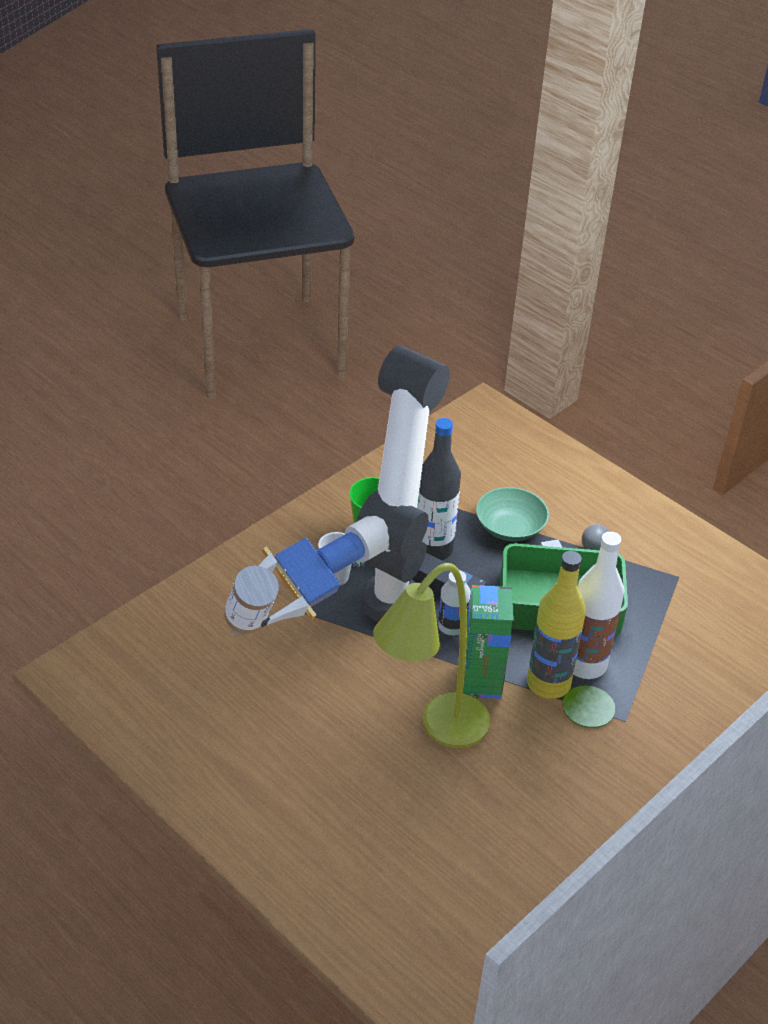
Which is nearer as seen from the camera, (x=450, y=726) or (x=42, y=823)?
(x=450, y=726)

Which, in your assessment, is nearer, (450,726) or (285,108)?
(450,726)

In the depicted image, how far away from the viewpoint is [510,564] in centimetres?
267.7

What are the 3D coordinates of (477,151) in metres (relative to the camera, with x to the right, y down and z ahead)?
(0.328, -1.265, 5.108)

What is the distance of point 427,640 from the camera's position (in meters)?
2.112

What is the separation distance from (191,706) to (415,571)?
1.469 feet

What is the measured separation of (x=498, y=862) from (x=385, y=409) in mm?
1998

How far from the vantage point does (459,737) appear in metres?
2.382

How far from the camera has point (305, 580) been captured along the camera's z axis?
7.093 ft

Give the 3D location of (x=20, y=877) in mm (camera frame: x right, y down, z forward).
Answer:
(-729, 733, 2917)

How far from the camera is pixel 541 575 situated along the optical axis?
2.680m

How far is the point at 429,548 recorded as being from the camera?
267.7 centimetres

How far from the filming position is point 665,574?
2.699m

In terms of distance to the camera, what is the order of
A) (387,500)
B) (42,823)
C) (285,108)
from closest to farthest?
(387,500), (42,823), (285,108)

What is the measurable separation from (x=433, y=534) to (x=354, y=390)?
4.950 feet

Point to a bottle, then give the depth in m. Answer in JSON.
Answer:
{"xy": [557, 633], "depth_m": 2.360}

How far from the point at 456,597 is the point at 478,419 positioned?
2.002 ft

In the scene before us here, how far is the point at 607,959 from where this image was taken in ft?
6.605
